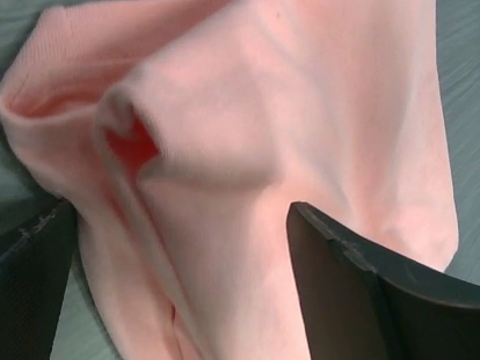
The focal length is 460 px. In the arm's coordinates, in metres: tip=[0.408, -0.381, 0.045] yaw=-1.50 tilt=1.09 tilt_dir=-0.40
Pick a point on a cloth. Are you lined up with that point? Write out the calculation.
Cloth: at (195, 111)
Where the gripper would land if it went straight down: (184, 210)
Error right in the picture ≈ -0.002 m
Error up in the picture ≈ 0.031 m
Picture right, in the arm's axes = (cos(yaw), sin(yaw)) = (cos(-1.50), sin(-1.50)) = (0.071, -0.997)
Picture up, in the arm's axes = (-sin(yaw), cos(yaw)) = (0.997, 0.071)
Move = error right × picture right + error up × picture up = -0.002 × (0.071, -0.997) + 0.031 × (0.997, 0.071) = (0.031, 0.004) m
New position = tip + move = (0.408, -0.381) + (0.031, 0.004) = (0.439, -0.377) m
Length of the move = √(0.031² + 0.004²) = 0.031 m
Lined up (within 0.02 m)? 0.031 ≥ 0.02, so no
